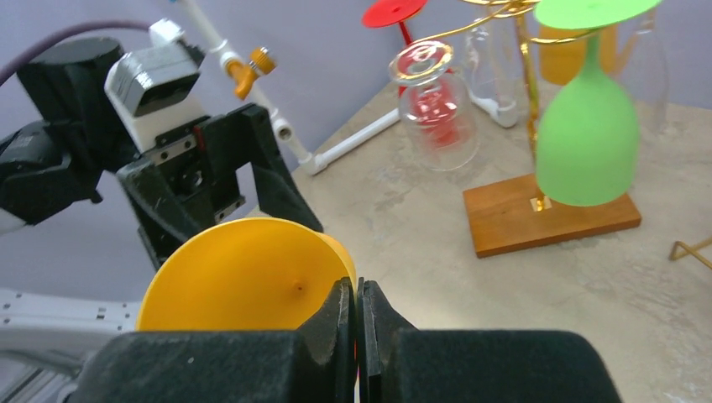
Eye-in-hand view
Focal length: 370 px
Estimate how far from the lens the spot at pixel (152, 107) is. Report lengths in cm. Approximately 23.4 cm.
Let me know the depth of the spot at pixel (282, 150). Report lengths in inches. Approximately 33.6 in.
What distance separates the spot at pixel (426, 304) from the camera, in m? Approximately 0.527 m.
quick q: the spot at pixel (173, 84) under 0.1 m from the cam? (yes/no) No.
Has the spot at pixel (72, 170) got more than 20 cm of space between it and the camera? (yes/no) Yes.
